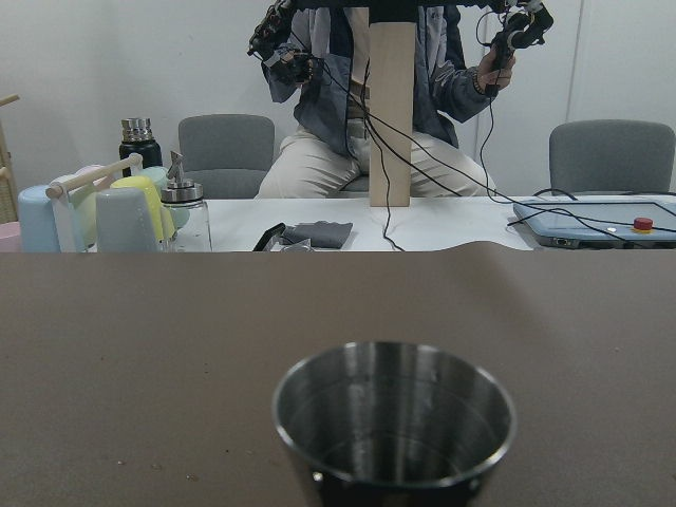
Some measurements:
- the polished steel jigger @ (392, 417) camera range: 9.5 in
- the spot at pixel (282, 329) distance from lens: 15.5 in
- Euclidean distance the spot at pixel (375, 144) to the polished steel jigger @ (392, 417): 36.7 in
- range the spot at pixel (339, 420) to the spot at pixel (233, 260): 13.1 in
